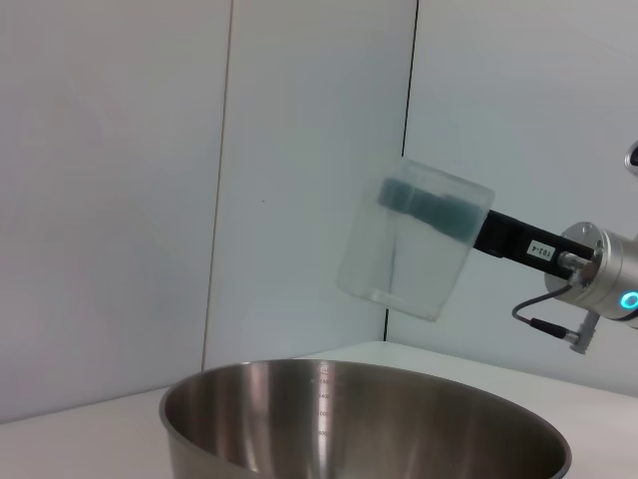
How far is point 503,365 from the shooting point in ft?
2.899

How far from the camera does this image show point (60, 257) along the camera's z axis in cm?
53.6

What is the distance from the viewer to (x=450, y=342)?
93.7cm

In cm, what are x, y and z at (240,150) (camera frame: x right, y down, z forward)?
(-8.2, -10.5, 69.6)

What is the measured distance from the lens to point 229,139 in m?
0.681

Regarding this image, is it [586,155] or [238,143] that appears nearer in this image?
[238,143]

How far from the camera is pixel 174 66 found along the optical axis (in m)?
0.611

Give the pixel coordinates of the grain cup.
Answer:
[413,239]

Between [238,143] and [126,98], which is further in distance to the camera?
[238,143]

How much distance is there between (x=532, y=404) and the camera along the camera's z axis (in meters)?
0.705

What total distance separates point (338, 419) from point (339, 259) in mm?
463

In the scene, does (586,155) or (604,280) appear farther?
(586,155)

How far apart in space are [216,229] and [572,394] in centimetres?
48.7

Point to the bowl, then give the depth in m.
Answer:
(359,423), 0.427 m

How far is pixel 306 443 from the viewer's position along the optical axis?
1.372ft

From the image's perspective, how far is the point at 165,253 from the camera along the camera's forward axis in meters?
0.627

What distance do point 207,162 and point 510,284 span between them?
1.580 feet

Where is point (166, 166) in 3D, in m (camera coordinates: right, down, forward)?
(-0.147, -0.077, 0.615)

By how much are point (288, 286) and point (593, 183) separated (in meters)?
0.430
